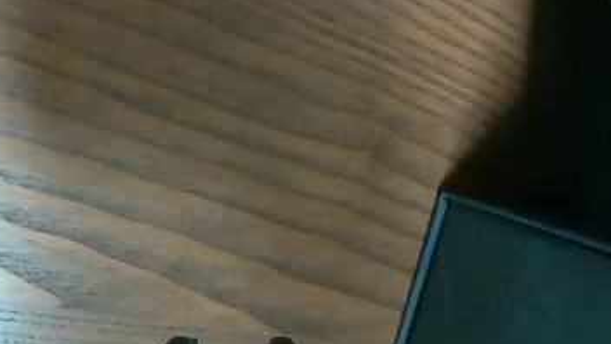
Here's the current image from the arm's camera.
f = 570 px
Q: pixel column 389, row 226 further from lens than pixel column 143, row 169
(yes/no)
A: Yes.
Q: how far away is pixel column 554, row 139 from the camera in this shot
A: Depth: 24.9 centimetres.
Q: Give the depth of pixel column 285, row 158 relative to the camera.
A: It's roughly 19.0 centimetres from the lens.
